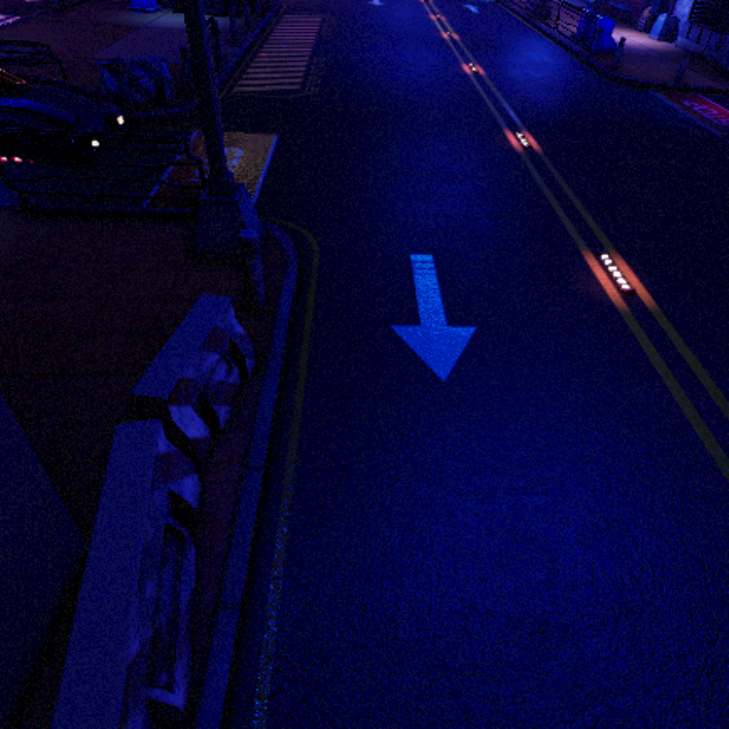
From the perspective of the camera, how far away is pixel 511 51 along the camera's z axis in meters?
21.3

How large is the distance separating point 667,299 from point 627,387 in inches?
93.9

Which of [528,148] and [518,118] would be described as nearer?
[528,148]

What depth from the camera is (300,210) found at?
31.1 ft

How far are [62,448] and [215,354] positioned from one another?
157cm

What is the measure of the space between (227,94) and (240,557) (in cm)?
1371

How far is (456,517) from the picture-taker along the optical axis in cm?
486

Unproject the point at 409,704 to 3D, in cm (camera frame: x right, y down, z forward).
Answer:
(33, 234, 376)

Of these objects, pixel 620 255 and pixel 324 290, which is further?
pixel 620 255

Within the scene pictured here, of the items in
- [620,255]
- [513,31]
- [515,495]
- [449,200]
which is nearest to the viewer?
[515,495]

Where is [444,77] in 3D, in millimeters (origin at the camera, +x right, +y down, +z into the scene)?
(2704, -9482, 17224)

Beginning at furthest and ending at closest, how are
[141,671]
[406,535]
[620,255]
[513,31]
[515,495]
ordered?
[513,31] → [620,255] → [515,495] → [406,535] → [141,671]

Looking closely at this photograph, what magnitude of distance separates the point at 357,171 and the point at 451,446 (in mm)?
7298

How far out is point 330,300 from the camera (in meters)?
7.40

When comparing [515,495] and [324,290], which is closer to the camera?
[515,495]

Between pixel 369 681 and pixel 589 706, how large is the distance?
61.1 inches

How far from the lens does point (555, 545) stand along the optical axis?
4.63m

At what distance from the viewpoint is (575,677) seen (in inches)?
152

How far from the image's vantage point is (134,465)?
3.95 meters

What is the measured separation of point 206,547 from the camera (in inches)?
175

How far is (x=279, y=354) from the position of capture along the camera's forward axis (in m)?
6.23

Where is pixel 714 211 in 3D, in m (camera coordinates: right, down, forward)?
(7.04, -3.06, 10.02)

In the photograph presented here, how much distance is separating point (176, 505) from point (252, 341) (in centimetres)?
248
